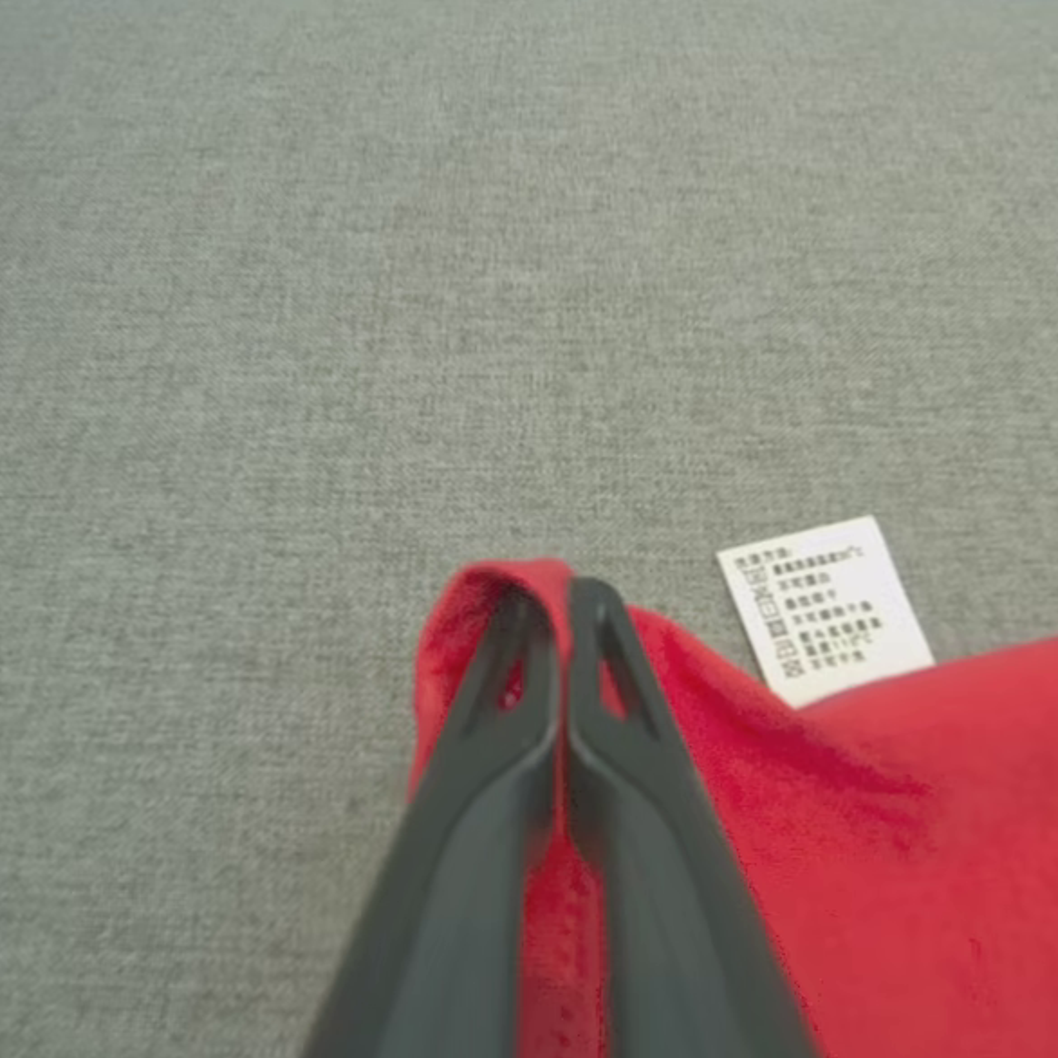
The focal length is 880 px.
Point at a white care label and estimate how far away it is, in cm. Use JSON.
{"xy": [825, 611], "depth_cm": 12.9}
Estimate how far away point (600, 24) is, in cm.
21.2
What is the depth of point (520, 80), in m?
0.199
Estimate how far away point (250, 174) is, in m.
0.181
